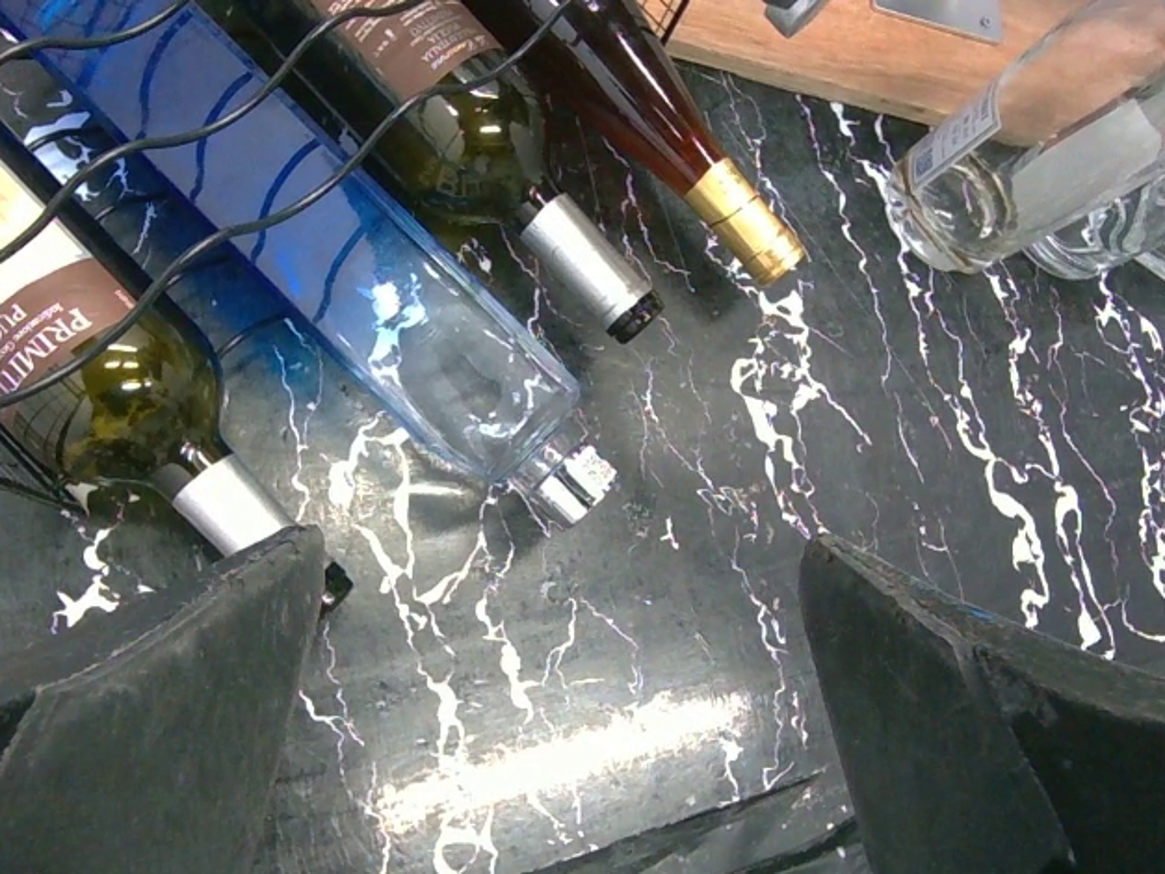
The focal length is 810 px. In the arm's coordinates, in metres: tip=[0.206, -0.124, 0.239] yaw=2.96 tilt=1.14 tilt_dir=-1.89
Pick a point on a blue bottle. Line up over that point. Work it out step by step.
Blue bottle: pixel (478, 389)
Where the gripper would land: (413, 611)
Error right in the image: about 0.010 m
Error up in the image: about 0.079 m
Image right, in the arm's axes = (cos(yaw), sin(yaw)) = (cos(2.96), sin(2.96)) = (-0.984, 0.181)
Image up, in the arm's axes = (-sin(yaw), cos(yaw)) = (-0.181, -0.984)
Move = error right * image right + error up * image up = 0.010 * (-0.984, 0.181) + 0.079 * (-0.181, -0.984) = (-0.024, -0.076) m
Goal = tip + move = (0.206, -0.124) + (-0.024, -0.076) = (0.182, -0.200) m
Distance to move = sqrt((-0.024)^2 + (-0.076)^2) = 0.080 m
Already lined up (within 0.02 m)? 0.080 >= 0.02, so no
